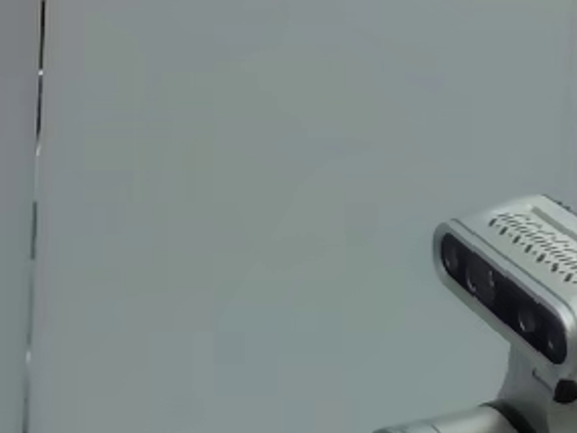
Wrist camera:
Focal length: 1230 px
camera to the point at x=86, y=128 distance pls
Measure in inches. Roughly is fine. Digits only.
36
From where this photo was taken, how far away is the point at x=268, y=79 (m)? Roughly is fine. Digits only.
0.88
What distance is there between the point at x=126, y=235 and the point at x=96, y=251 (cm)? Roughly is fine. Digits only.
3
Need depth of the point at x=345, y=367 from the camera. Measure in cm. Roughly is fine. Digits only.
87
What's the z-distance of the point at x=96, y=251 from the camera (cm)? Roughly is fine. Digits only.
92
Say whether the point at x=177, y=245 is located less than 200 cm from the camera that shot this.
yes
